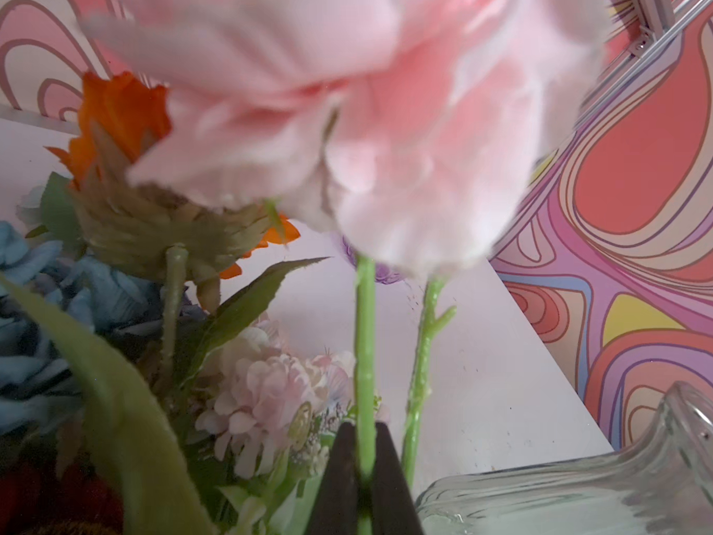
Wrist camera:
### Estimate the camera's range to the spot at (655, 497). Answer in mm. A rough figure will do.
It's 176 mm away.

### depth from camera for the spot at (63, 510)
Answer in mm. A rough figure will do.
Maybe 125 mm.

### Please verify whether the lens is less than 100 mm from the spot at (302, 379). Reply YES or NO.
NO

